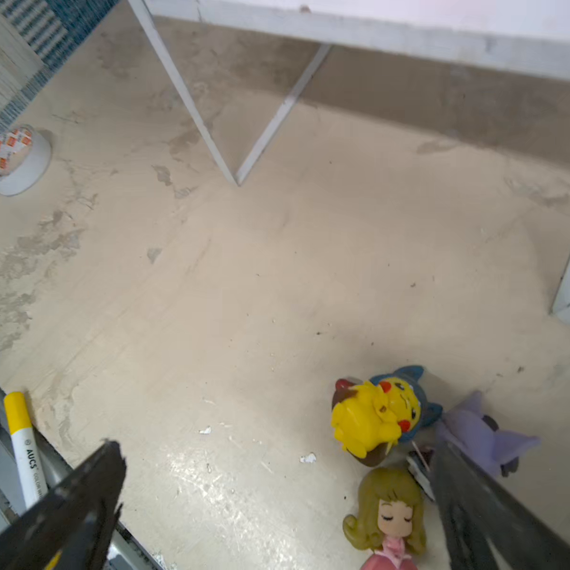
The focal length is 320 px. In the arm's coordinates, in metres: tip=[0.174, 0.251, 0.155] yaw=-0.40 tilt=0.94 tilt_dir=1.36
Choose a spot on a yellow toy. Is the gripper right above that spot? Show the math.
Yellow toy: pixel (375, 417)
Going straight down, the gripper lands at: (328, 453)
Error right in the image ≈ 0.033 m
Error up in the image ≈ 0.018 m
Image right, in the arm's axes = (cos(yaw), sin(yaw)) = (cos(-0.40), sin(-0.40)) = (0.921, -0.389)
Image up, in the arm's axes = (-sin(yaw), cos(yaw)) = (0.389, 0.921)
Move = error right × image right + error up × image up = 0.033 × (0.921, -0.389) + 0.018 × (0.389, 0.921) = (0.037, 0.004) m
Target = tip + move = (0.174, 0.251) + (0.037, 0.004) = (0.211, 0.255) m
Distance to move = √(0.037² + 0.004²) = 0.037 m
Lined up (within 0.02 m)? 0.037 ≥ 0.02, so no
